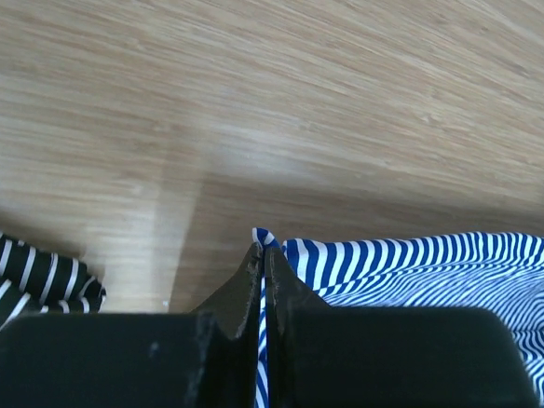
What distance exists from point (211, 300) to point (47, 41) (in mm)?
137

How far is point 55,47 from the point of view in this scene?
15.4cm

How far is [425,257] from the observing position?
0.25 meters

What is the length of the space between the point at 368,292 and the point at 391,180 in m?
0.08

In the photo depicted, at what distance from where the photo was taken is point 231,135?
0.20m

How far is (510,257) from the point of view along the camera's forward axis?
291 millimetres

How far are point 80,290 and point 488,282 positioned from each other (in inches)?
11.82

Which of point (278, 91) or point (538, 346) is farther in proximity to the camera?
point (538, 346)

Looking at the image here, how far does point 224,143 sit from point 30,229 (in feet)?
0.34

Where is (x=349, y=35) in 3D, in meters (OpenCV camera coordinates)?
(0.043, -0.092, 0.200)

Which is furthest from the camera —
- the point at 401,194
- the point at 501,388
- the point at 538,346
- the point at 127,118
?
the point at 538,346

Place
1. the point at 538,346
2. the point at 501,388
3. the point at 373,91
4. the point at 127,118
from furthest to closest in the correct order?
the point at 538,346, the point at 373,91, the point at 127,118, the point at 501,388

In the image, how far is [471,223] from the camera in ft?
0.96

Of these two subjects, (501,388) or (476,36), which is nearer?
(501,388)

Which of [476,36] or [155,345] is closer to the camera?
[155,345]

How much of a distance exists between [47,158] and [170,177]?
0.06 meters

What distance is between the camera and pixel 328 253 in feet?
0.67

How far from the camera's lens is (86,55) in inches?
6.25

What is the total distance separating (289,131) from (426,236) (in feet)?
0.47

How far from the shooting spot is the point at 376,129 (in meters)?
0.23

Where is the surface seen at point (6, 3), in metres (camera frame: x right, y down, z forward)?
(-0.104, -0.079, 0.144)

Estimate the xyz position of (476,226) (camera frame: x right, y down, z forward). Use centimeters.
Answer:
(16.7, 1.9, 29.5)

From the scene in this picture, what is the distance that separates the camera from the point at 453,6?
8.57 inches
